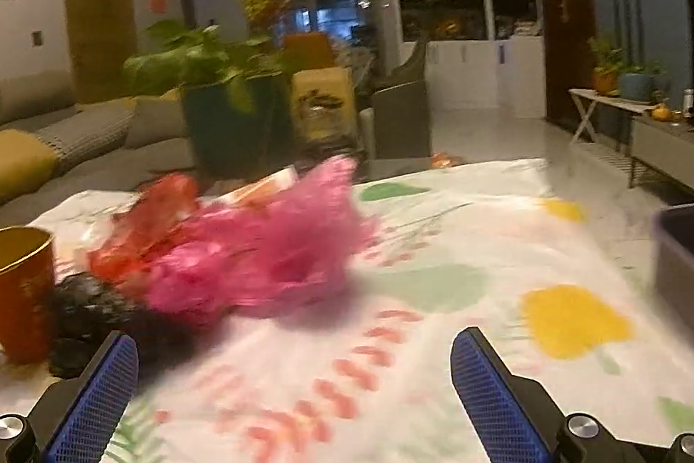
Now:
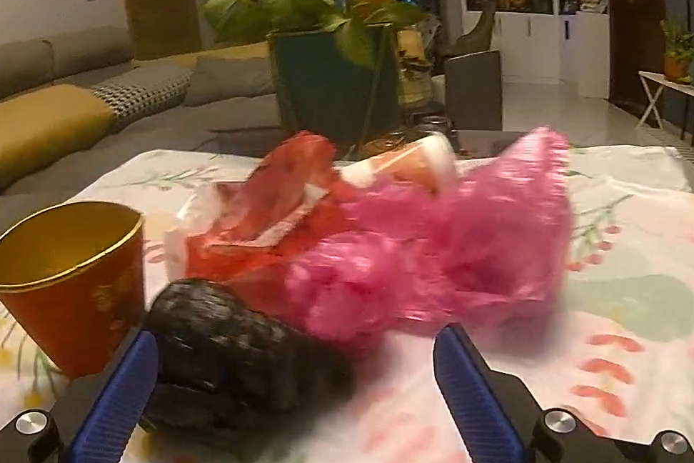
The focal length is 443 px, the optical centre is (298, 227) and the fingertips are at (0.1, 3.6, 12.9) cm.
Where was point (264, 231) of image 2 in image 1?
[143, 247]
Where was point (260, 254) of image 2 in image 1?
[134, 261]
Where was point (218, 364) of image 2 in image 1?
[90, 322]
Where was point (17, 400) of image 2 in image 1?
out of view
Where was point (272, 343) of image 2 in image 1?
[125, 310]
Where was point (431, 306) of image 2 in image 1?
[258, 294]
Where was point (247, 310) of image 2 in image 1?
[111, 290]
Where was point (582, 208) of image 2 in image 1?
[412, 218]
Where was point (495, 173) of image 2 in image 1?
[295, 193]
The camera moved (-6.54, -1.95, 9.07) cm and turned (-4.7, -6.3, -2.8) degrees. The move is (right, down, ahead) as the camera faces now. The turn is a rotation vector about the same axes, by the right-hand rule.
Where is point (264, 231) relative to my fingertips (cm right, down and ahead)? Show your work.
Match in image 1: (143, 247)
Lens distortion: too large to triangulate
Depth by eye ≈ 24.0 cm
Right of the camera = (x − centre x) × depth ÷ focal length = (264 − 298) × 24.0 ÷ 443 = -1.8 cm
Down from the camera = (y − centre y) × depth ÷ focal length = (231 − 227) × 24.0 ÷ 443 = 0.2 cm
Offset = (right, down, depth) − fingertips = (-1.8, 0.2, 24.0) − (0.1, 3.6, 12.9) = (-1.9, -3.4, 11.1) cm
Would closing now pinch that exact spot? no
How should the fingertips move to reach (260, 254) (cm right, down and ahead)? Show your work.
Match in image 1: (134, 261)
Lens distortion: too large to triangulate
Depth by eye ≈ 22.9 cm
Right of the camera = (x − centre x) × depth ÷ focal length = (260 − 298) × 22.9 ÷ 443 = -2.0 cm
Down from the camera = (y − centre y) × depth ÷ focal length = (254 − 227) × 22.9 ÷ 443 = 1.4 cm
Offset = (right, down, depth) − fingertips = (-2.0, 1.4, 22.9) − (0.1, 3.6, 12.9) = (-2.1, -2.2, 10.0) cm
Would closing now pinch that exact spot? no
